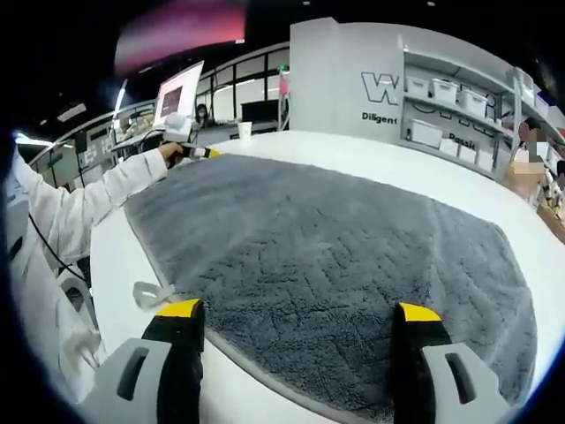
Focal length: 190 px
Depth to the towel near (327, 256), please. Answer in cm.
Approx. 15.6 cm.
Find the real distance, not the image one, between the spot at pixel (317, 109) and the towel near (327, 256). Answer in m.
Approx. 2.902 m.
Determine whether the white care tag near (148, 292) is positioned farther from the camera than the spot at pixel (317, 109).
No.
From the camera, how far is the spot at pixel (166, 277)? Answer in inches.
Approx. 5.1 in.
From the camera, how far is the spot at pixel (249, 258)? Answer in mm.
Approx. 154 mm.
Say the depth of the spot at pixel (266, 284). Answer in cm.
Approx. 13.1 cm.
